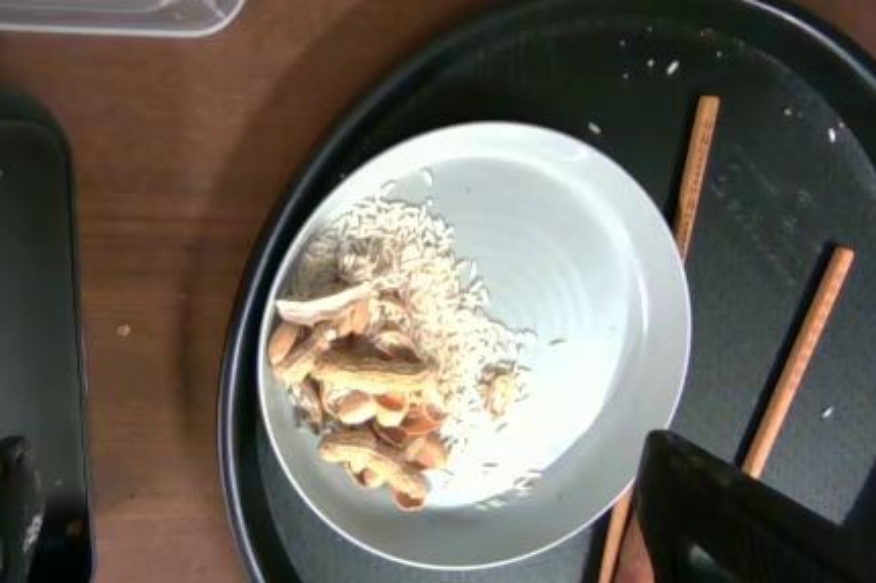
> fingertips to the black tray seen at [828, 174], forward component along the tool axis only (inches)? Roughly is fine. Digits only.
9
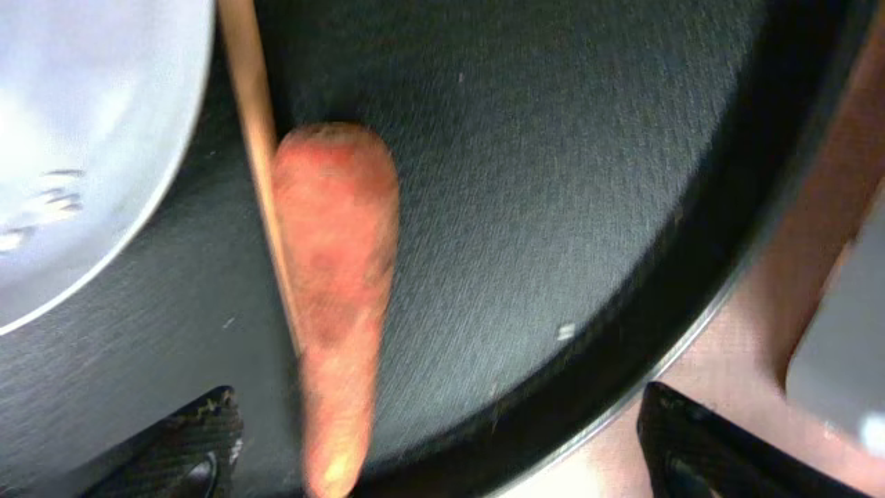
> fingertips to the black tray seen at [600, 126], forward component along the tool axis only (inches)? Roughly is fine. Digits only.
3
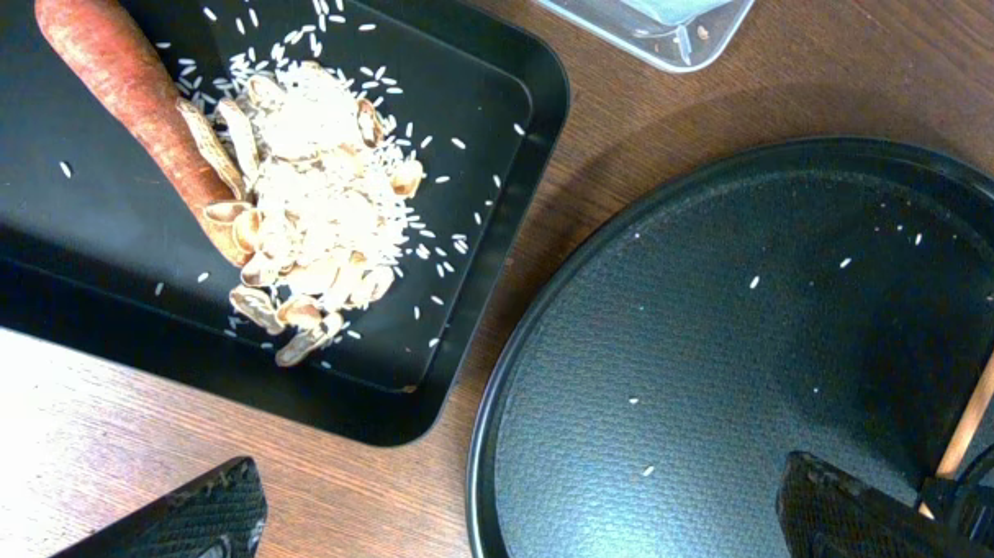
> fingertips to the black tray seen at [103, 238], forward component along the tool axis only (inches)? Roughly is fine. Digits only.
6
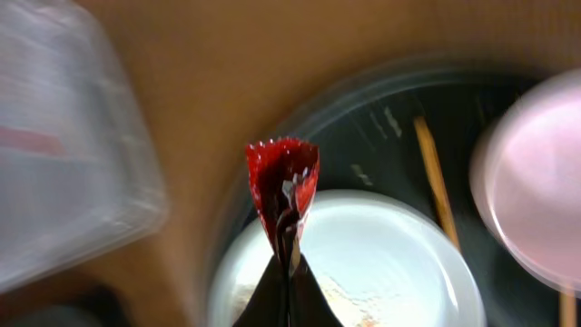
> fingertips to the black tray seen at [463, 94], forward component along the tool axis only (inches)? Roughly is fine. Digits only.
5
